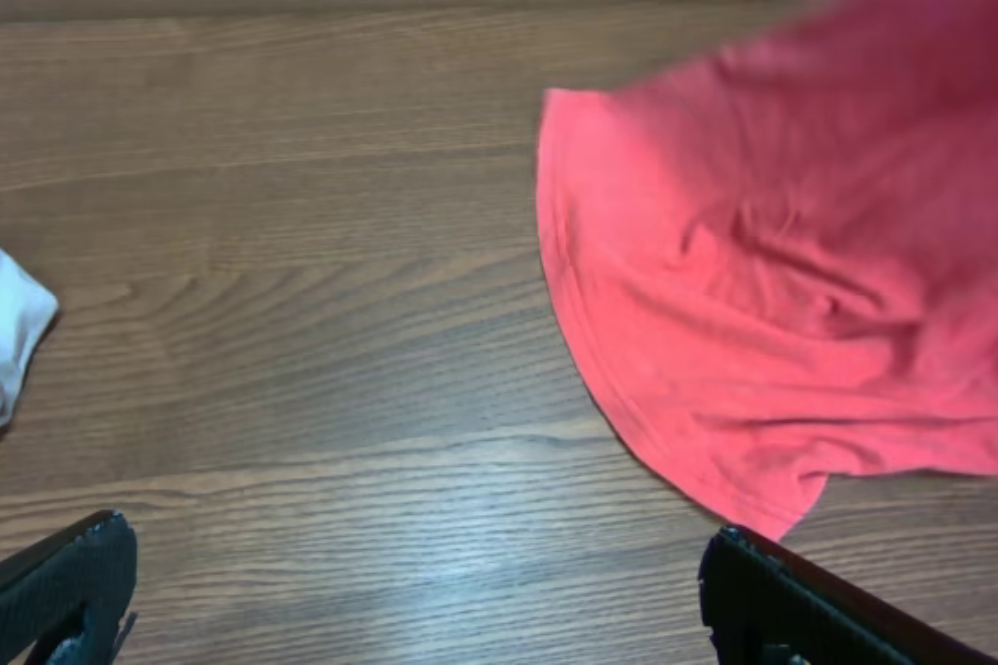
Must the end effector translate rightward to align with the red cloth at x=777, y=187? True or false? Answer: true
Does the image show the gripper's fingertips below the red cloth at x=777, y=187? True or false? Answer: true
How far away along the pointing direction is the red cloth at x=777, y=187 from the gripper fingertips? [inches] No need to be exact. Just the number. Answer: 14
